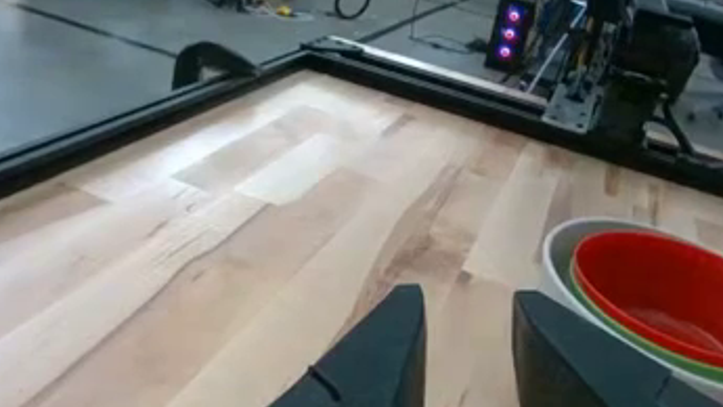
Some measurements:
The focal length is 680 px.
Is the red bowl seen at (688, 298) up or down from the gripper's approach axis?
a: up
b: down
b
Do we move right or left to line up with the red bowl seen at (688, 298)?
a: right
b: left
a
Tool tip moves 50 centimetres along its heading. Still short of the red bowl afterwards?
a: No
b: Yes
a
